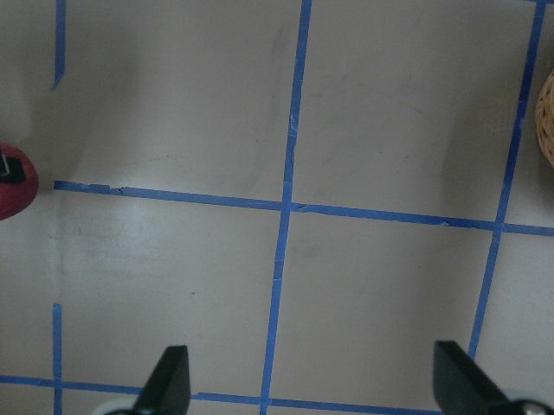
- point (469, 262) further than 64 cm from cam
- no
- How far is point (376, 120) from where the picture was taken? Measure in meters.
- ~0.418 m
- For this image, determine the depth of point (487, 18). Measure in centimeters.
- ~40.0 cm
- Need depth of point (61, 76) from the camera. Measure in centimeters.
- ~40.7 cm
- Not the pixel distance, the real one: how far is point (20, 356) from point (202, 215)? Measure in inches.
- ~10.9 in
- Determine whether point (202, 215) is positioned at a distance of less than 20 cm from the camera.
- no
